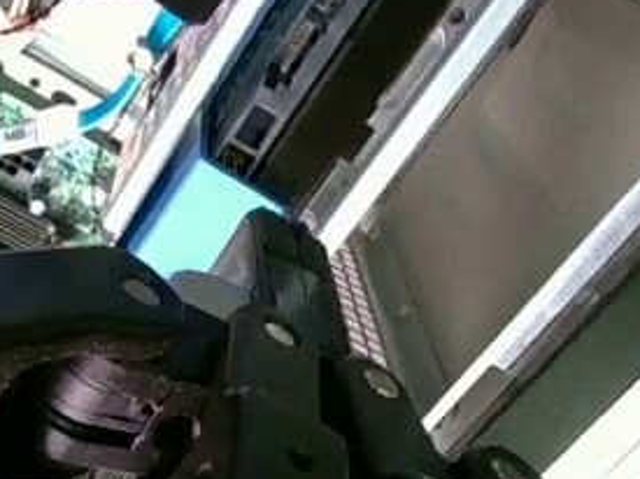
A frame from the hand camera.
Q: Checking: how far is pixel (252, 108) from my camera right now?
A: approximately 177 mm
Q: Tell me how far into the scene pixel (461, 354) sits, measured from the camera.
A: approximately 240 mm
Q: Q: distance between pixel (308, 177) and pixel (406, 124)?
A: approximately 21 mm
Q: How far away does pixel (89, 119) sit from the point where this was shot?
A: approximately 260 mm
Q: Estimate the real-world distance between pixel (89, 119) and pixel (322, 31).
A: approximately 109 mm
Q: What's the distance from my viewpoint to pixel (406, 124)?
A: approximately 180 mm
